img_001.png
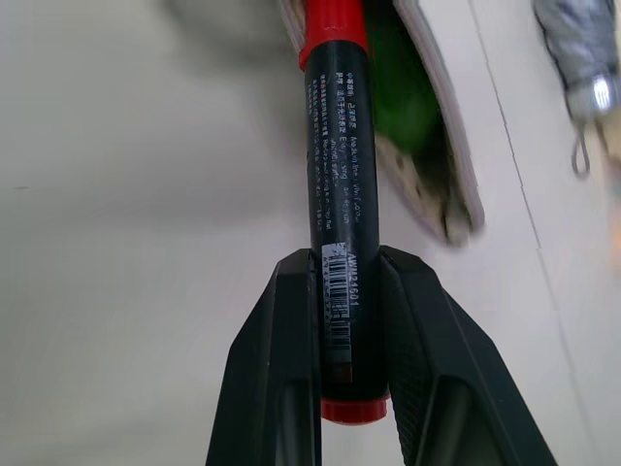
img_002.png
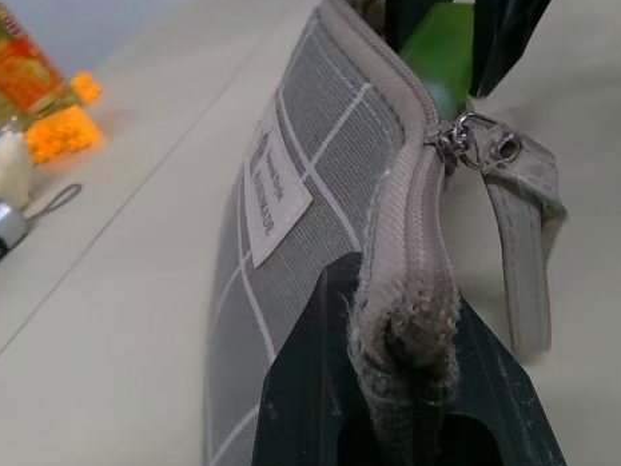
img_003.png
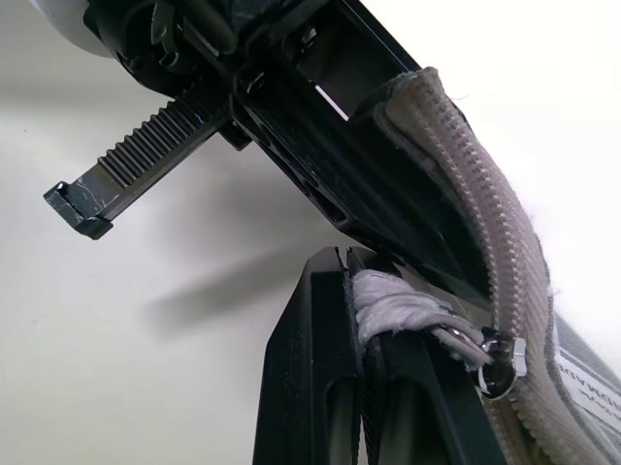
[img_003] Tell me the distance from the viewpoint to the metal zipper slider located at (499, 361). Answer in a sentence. It's roughly 66 mm from the lens.
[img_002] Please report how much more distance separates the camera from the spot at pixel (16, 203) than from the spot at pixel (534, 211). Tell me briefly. by 322 mm
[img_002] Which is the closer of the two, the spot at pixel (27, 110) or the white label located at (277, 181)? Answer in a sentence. The nearer one is the white label located at (277, 181).
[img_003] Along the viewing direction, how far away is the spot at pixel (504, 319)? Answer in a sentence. The camera is 68 mm from the spot at pixel (504, 319).
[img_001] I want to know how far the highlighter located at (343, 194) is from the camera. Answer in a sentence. The highlighter located at (343, 194) sits about 89 mm away.
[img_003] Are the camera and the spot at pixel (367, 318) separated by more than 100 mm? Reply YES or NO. NO
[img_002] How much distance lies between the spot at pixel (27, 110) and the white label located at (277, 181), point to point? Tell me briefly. roughly 529 mm
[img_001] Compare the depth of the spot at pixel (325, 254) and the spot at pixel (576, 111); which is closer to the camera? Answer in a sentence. The nearer one is the spot at pixel (325, 254).
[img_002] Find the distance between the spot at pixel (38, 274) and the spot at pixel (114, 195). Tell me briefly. Around 71 mm, point to point.
